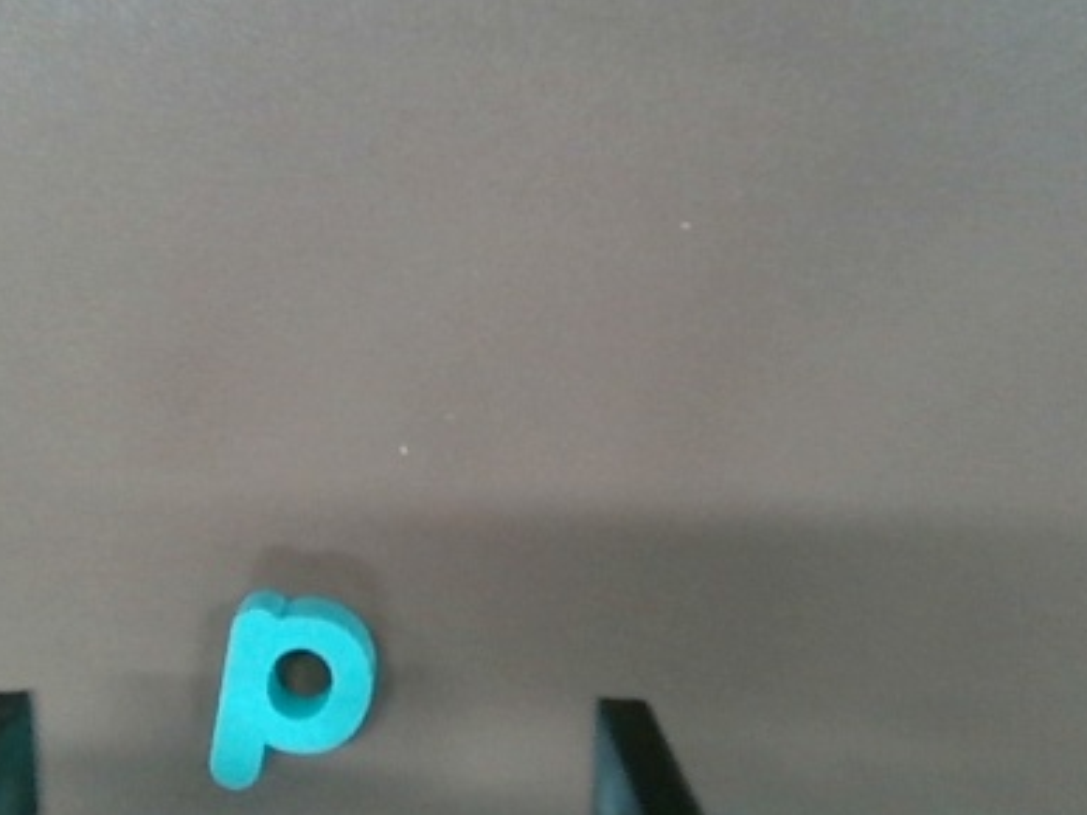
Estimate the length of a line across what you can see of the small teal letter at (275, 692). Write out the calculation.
Physical size ≈ 2.3 cm
Endpoints: (224, 684), (365, 708)
Size in pixels = √((365 - 224)² + (708 - 684)²) = 143 px
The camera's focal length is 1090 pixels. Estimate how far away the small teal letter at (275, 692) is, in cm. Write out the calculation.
Distance from the camera = focal length × physical size / size in pixels = 1090 × 2.3 / 143 = 17.5 cm
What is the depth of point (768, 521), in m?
0.180
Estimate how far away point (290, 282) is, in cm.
17.8
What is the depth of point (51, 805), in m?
0.191
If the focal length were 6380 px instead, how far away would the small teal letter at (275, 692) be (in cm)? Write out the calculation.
Distance from the camera = focal length × physical size / size in pixels = 6380 × 2.3 / 143 = 102.6 cm
